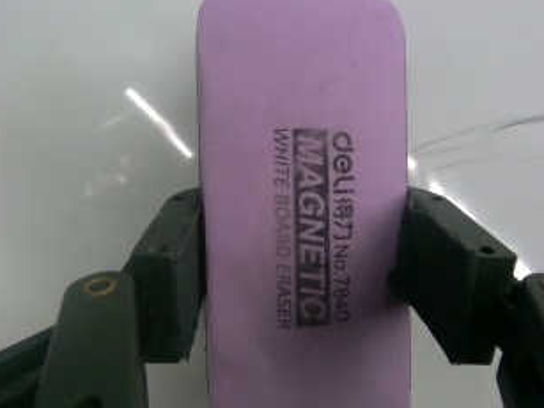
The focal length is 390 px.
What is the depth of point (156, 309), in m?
0.070
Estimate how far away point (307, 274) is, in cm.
8.9
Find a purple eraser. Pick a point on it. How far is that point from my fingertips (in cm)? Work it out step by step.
Where the fingertips would meet: pixel (299, 217), depth ≈ 11.2 cm
Purple eraser: pixel (302, 48), depth ≈ 8.6 cm
Forward = object depth - fingertip depth = 8.6 - 11.2 = -2.6 cm
Right of the fingertips ≈ -0.1 cm
Down from the fingertips ≈ -3.9 cm
Straight-line distance = √(forward² + right² + down²) = √((-2.6)² + (-0.1)² + (-3.9)²) = 4.7 cm
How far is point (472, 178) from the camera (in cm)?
21.2
